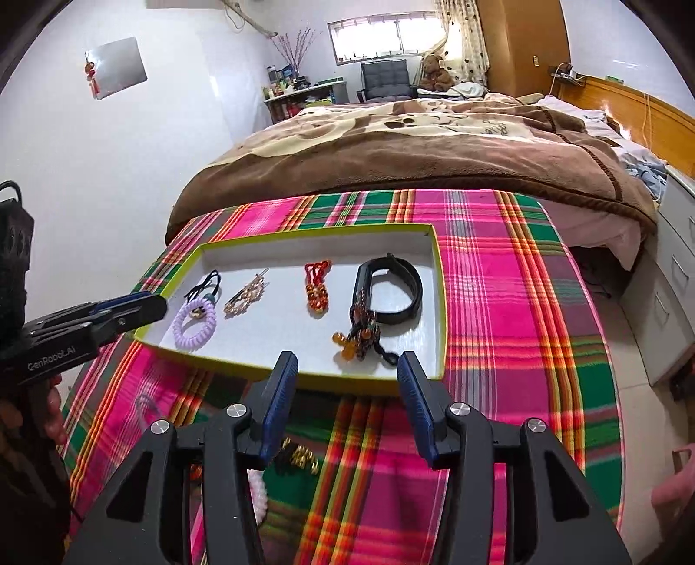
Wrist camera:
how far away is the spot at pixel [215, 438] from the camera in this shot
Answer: It's about 2.4in away.
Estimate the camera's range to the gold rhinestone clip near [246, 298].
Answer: It's about 10.0in away.
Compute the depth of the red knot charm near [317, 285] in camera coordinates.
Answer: The camera is 9.2in from the red knot charm near [317, 285].
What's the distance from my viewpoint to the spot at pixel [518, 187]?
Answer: That's 20.0in.
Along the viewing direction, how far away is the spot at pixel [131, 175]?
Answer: The spot at pixel [131, 175] sits about 41.0in away.
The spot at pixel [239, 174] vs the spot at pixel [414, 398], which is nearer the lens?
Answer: Pretty sure it's the spot at pixel [414, 398].
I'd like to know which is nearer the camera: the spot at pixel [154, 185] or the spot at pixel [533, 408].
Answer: The spot at pixel [533, 408] is closest.
